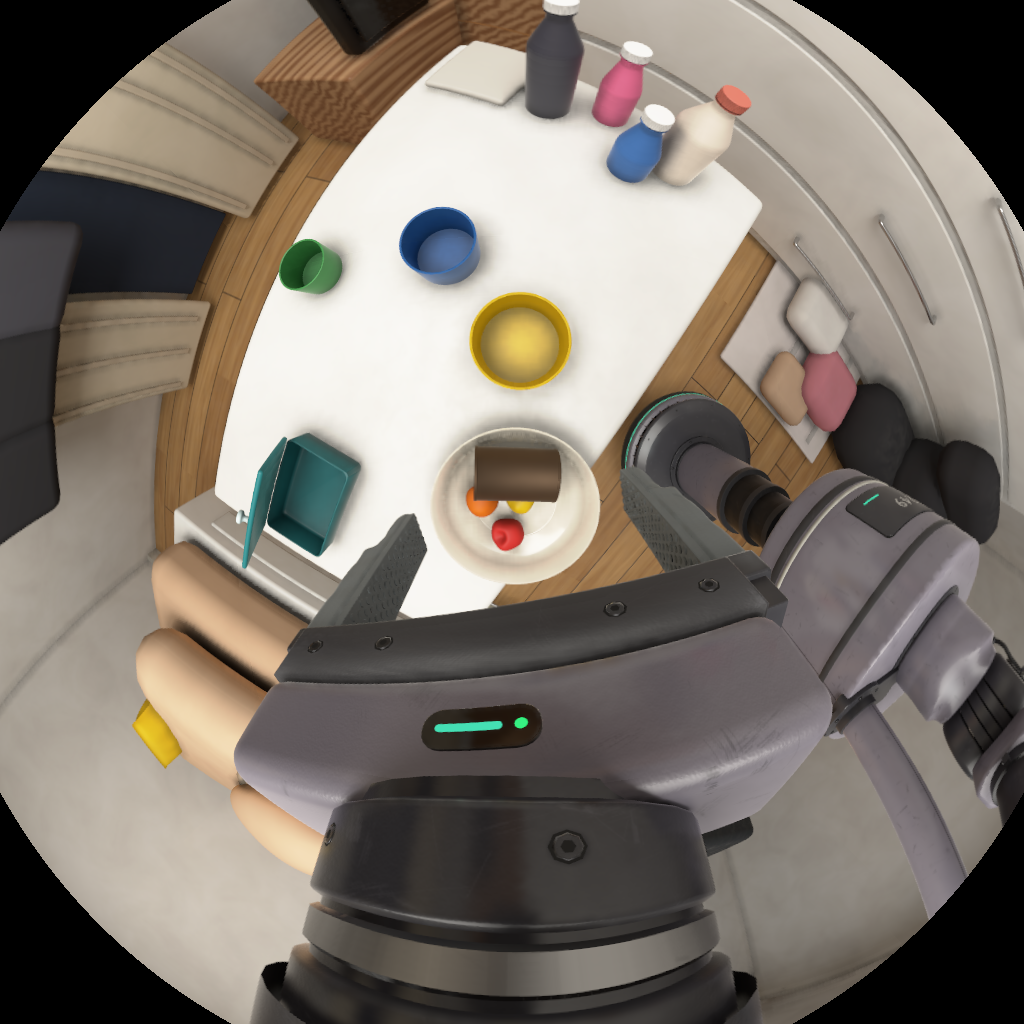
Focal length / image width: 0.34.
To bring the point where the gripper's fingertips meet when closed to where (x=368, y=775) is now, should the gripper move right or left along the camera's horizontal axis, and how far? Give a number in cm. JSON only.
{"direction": "left", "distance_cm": 2.6}

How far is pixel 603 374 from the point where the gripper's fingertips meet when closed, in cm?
32.1

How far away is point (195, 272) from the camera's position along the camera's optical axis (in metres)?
0.77

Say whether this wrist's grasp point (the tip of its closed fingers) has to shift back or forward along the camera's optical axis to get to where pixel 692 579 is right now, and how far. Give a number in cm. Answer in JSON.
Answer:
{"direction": "back", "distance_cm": 11.9}

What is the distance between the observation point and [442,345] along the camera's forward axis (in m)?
0.41

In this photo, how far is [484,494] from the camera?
40.5 cm

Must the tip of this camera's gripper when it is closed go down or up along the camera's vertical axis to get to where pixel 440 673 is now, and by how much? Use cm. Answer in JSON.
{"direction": "down", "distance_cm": 3.0}

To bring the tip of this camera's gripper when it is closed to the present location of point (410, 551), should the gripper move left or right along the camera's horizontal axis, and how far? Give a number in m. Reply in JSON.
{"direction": "left", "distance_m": 0.055}

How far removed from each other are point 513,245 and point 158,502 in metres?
2.27

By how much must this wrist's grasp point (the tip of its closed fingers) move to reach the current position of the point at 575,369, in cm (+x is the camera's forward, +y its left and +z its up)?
(23.9, -7.8, 18.4)

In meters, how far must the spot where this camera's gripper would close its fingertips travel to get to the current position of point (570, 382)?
0.31

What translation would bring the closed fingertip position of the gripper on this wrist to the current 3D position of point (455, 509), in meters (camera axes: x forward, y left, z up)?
(0.301, 0.083, 0.003)

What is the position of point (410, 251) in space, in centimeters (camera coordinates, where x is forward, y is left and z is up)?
(33.1, 12.2, 31.4)

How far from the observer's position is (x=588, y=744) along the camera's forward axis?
0.131 feet

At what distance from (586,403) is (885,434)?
4.549 ft

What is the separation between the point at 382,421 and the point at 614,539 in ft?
3.54

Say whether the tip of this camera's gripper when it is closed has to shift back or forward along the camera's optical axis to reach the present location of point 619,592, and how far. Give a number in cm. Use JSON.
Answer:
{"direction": "back", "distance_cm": 11.5}

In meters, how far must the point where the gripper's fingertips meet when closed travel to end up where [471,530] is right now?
0.32

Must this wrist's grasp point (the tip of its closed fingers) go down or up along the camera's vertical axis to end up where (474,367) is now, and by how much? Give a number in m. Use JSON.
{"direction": "up", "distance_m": 0.186}

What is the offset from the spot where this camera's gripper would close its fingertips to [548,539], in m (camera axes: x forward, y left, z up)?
(0.321, -0.049, -0.040)
